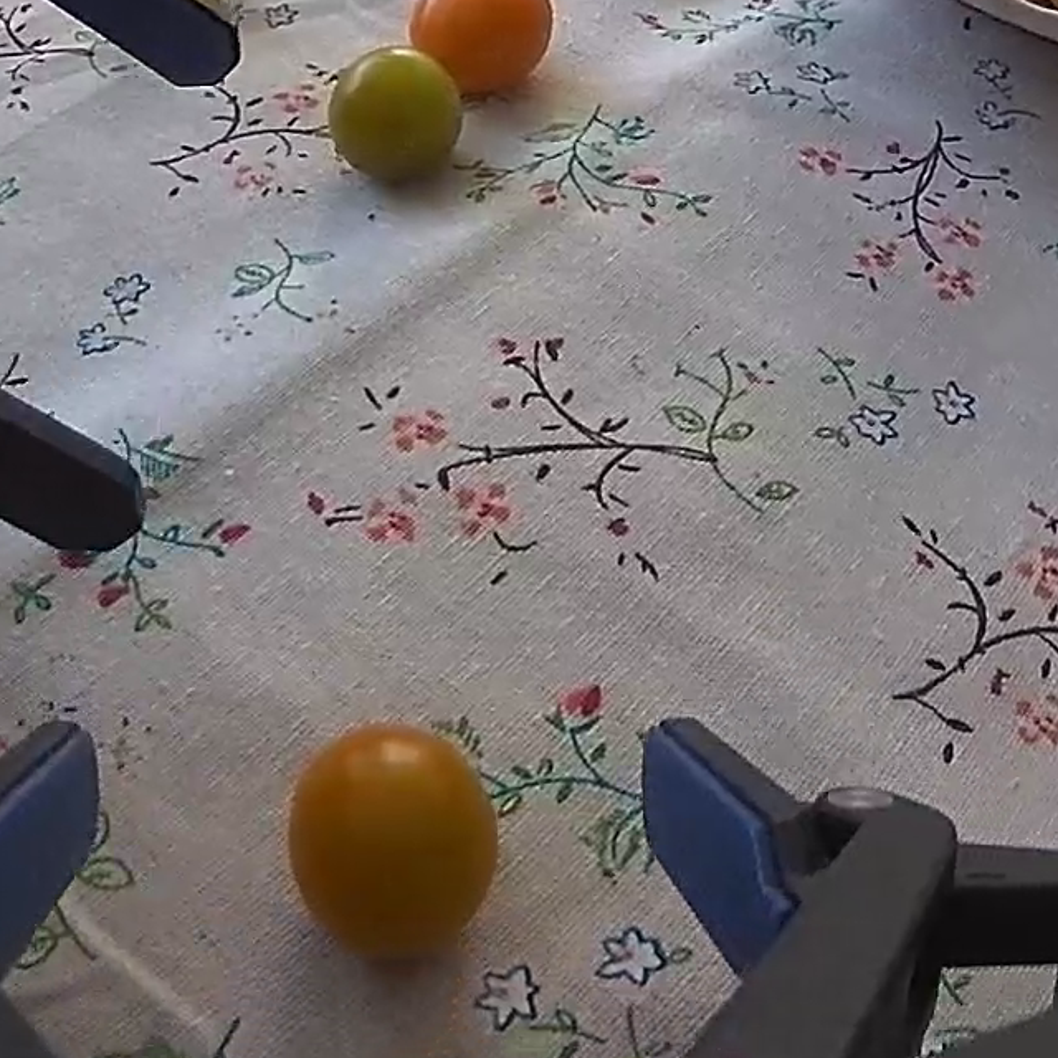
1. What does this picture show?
A gripper with blue-padded fingers reaches over a pale tablecloth with a floral pattern, where an orange-yellow round fruit lies near the fingers and a green one and an orange one sit farther away.
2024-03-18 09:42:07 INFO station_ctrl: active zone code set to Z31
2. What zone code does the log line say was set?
Z31
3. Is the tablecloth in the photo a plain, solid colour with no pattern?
No, it has a pattern.
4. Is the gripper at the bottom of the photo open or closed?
Open.
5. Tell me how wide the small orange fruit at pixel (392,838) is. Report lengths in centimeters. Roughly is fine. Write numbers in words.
Three centimetres
